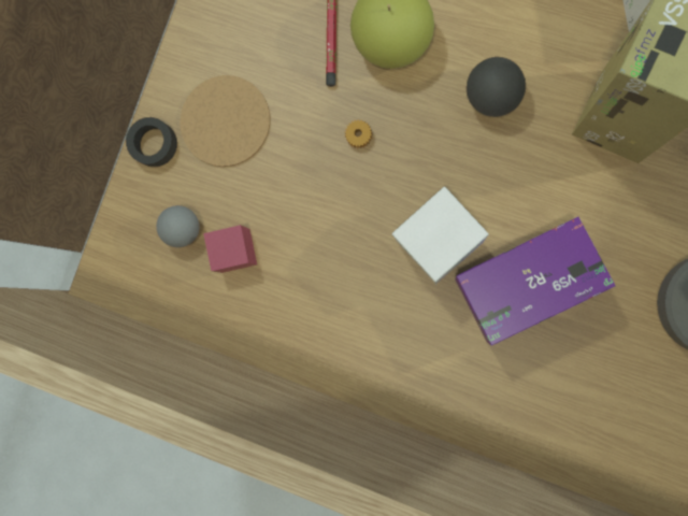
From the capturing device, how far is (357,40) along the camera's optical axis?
2.346ft

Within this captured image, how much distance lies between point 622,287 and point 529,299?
0.120 meters

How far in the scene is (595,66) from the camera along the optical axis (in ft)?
2.420

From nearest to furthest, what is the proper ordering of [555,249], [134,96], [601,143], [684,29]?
[684,29] → [555,249] → [601,143] → [134,96]

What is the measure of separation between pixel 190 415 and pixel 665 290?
1.480ft

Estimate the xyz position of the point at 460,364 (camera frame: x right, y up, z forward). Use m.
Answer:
(0.114, -0.105, 0.734)

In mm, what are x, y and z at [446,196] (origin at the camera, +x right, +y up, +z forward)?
(91, 55, 666)

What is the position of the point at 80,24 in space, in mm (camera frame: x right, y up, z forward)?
(-431, 382, 1222)

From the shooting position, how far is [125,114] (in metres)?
1.469

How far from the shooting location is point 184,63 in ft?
2.599

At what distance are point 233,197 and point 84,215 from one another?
2.564 ft

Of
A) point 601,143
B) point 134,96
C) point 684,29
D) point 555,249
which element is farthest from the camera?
point 134,96

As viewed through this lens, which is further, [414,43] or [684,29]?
[414,43]

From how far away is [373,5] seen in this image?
69.5cm

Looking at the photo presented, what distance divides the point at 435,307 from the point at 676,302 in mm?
220

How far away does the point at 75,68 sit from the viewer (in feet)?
4.112

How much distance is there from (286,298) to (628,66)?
388mm

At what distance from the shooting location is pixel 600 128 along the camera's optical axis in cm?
67.8

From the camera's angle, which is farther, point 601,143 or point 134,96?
point 134,96

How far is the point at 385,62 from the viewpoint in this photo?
0.719 meters

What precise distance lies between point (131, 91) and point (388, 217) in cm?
89.1

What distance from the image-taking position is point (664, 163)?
72.3cm

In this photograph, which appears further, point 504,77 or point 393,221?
point 393,221
